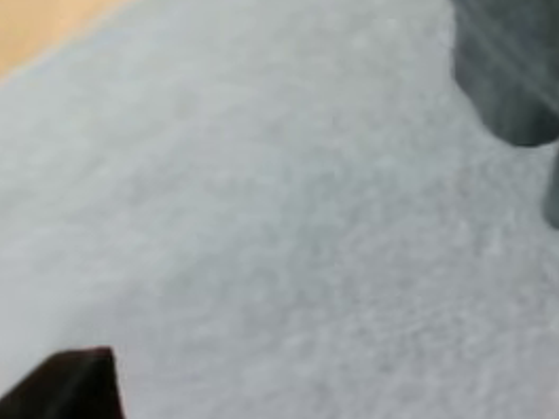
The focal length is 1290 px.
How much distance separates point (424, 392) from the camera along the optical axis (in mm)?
397

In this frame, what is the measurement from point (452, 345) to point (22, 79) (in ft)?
0.916

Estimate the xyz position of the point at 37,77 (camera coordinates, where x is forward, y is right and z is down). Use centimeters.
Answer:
(58.5, -10.8, -6.0)

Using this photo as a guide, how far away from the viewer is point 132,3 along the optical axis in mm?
553

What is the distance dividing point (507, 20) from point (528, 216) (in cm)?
10.7

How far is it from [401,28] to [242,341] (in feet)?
0.404

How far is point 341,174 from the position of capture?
0.446m

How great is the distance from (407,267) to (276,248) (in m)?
0.060

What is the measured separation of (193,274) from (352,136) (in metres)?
0.083

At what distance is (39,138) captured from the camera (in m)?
0.571

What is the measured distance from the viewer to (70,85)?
0.566m

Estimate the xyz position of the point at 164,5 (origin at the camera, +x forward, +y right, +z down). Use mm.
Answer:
(539, -48, -85)

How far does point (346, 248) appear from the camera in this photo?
43.5 cm

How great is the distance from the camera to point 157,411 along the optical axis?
474mm

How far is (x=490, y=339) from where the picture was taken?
386 mm

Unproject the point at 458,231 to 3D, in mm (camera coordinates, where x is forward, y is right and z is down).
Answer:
(405, 56, 7)

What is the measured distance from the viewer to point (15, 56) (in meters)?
0.603

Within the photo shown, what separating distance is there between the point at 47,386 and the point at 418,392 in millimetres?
301
